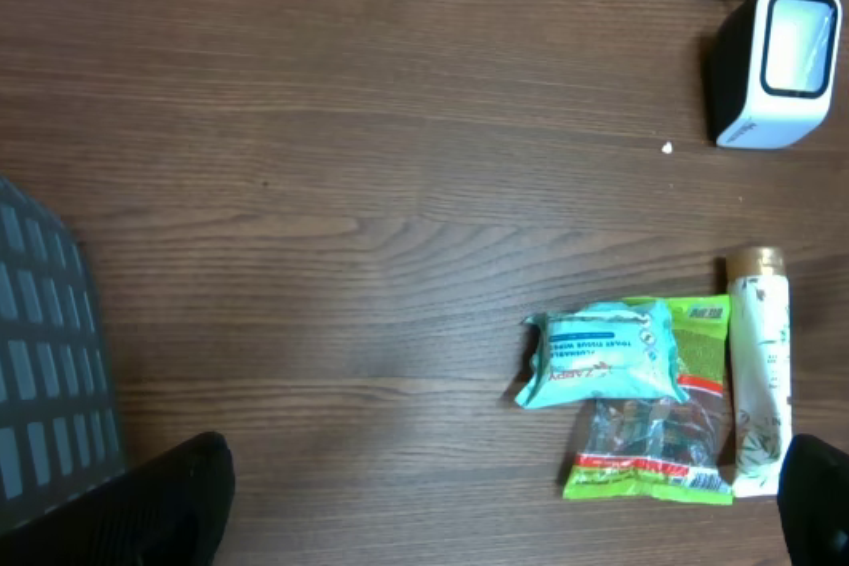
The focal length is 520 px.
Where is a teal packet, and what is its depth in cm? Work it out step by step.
Location: (603, 357)
Opposite edges: (532, 357), (677, 349)
Apparent span = sqrt((677 - 532)^2 + (357 - 349)^2) = 145 px
Real span ≈ 11.0 cm
Distance from the camera = focal length * real span / apparent span = 520 * 11.0 / 145 = 39.4 cm
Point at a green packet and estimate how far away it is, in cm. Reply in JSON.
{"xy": [657, 438], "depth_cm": 40.9}
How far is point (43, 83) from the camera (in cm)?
37.0
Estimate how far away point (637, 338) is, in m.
0.390
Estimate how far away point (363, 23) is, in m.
0.434
